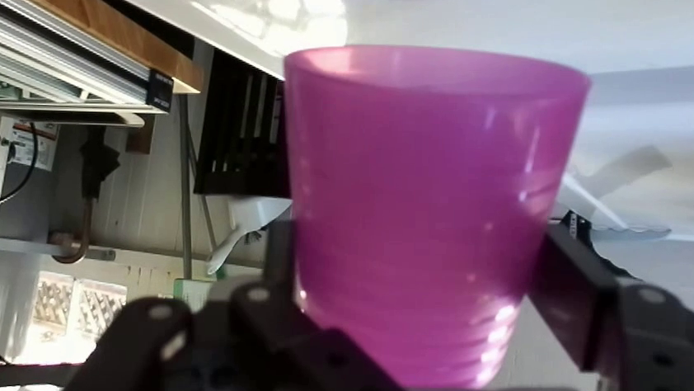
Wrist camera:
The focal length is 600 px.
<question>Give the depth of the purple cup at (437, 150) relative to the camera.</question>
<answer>I'd say 0.128m.</answer>
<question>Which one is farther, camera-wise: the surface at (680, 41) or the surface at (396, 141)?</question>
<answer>The surface at (680, 41).</answer>
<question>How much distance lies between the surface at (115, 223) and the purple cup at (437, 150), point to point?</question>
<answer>That's roughly 2.036m.</answer>
